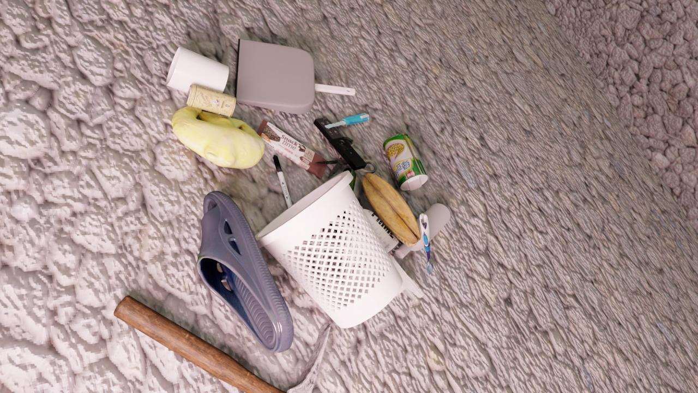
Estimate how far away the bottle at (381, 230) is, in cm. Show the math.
Opposite edges: (366, 209), (393, 251)
True span across the view ~ 9.9 cm
Span in the image = sqrt((393 - 366)**2 + (251 - 209)**2) = 50 px
Focal length ~ 500 px
Depth = focal length * true span / span in the image = 500 * 9.9 / 50 = 99.0 cm
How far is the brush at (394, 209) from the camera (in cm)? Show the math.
Opposite edges: (363, 175), (419, 240)
True span across the view ~ 17.5 cm
Span in the image = sqrt((419 - 363)**2 + (240 - 175)**2) = 86 px
Depth = focal length * true span / span in the image = 500 * 17.5 / 86 = 101.7 cm
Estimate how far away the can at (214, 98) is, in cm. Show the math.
Opposite edges: (188, 94), (235, 107)
True span across the view ~ 8.6 cm
Span in the image = sqrt((235 - 188)**2 + (107 - 94)**2) = 49 px
Depth = focal length * true span / span in the image = 500 * 8.6 / 49 = 87.8 cm
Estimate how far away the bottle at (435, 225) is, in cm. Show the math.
Opposite edges: (446, 206), (397, 258)
True span across the view ~ 15.2 cm
Span in the image = sqrt((446 - 397)**2 + (258 - 206)**2) = 71 px
Depth = focal length * true span / span in the image = 500 * 15.2 / 71 = 107.0 cm
